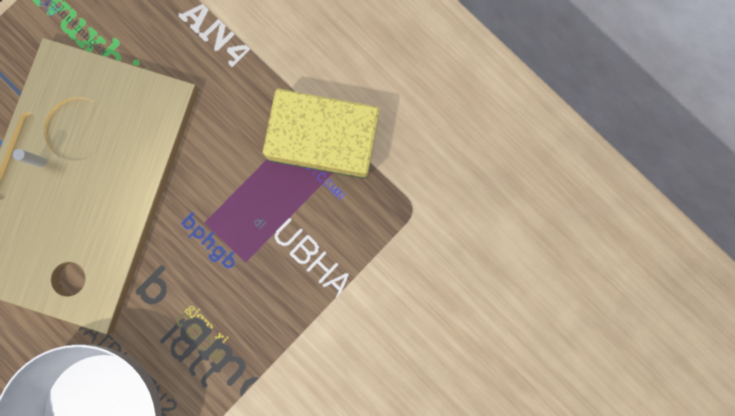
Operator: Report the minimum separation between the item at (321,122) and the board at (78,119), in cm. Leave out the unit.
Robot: 7.1
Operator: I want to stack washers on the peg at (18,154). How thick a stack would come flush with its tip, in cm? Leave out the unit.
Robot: 3.4
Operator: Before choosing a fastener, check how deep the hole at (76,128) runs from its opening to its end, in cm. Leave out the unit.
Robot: 0.5
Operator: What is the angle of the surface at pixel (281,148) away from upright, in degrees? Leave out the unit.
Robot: 90
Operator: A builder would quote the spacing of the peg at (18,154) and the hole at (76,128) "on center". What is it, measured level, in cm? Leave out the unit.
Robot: 4.0
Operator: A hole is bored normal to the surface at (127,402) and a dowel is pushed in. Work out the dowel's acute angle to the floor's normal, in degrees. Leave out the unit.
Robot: 0
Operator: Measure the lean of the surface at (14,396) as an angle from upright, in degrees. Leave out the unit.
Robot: 10
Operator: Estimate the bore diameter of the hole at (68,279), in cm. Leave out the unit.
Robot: 2.8
